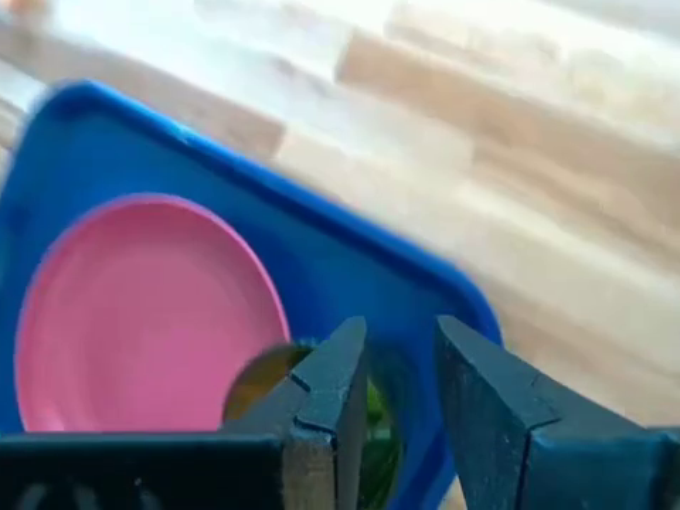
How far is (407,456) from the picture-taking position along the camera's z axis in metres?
0.306

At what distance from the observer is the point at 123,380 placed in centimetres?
39.7

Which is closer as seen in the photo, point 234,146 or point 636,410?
point 636,410

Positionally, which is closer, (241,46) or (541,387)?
(541,387)

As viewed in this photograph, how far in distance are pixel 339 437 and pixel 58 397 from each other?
1.406ft

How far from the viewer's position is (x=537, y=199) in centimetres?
28.4

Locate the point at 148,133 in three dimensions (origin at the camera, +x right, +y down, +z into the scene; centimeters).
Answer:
(-16.3, -10.3, 40.0)

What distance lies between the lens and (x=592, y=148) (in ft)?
0.896

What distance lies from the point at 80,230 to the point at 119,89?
0.440 feet

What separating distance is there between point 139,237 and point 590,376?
0.343 meters

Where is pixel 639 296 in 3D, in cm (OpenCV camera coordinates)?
(17.5, 2.4, 26.0)

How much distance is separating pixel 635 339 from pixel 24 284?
51.2cm

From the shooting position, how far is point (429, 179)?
0.311m

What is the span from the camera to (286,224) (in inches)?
13.79

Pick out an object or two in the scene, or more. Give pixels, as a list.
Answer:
- cup [261,383]

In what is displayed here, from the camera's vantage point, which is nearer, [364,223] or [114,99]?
[364,223]

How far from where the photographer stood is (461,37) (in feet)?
1.007

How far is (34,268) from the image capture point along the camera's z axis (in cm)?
44.8
